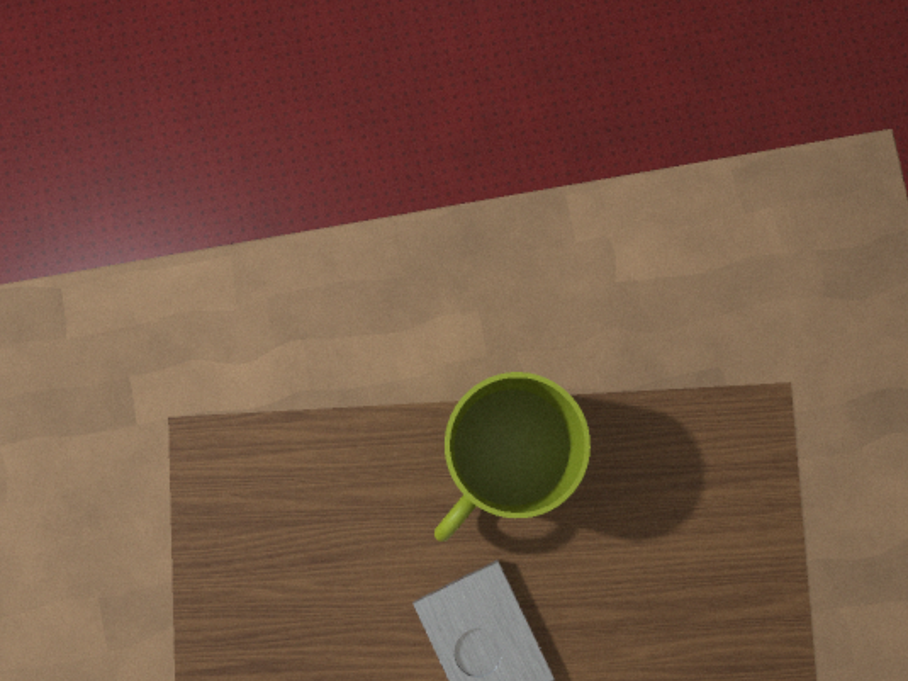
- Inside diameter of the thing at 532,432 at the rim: 3.1 inches
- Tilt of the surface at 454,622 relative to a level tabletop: 0°
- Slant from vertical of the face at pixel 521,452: 90°
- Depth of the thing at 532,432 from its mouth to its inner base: 3.3 inches
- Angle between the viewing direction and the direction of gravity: 8°
